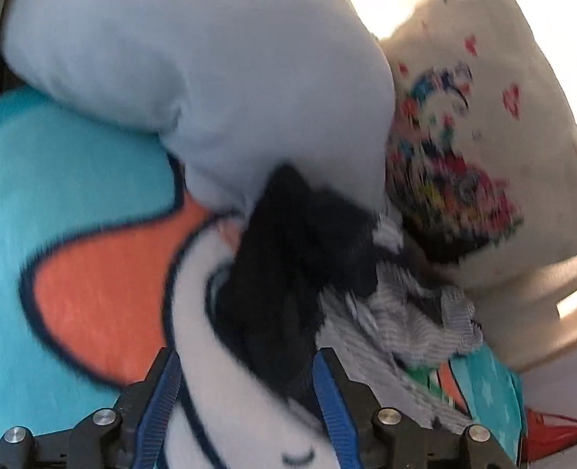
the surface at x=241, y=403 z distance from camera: 16.6 cm.
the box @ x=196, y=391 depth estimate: No box visible.
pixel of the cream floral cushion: x=503, y=132
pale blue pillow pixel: x=188, y=60
